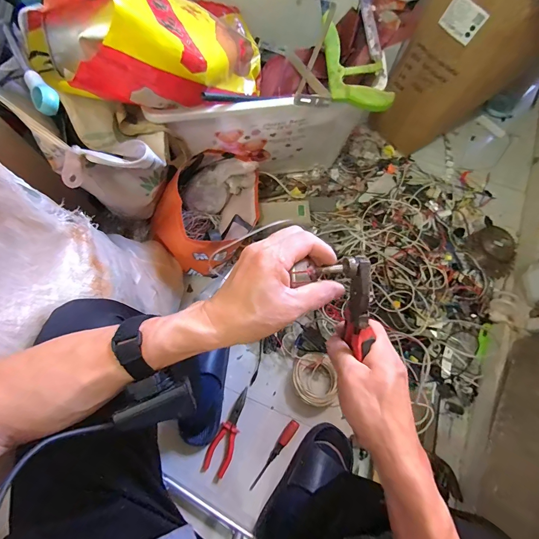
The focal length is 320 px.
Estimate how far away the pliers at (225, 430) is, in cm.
70.7
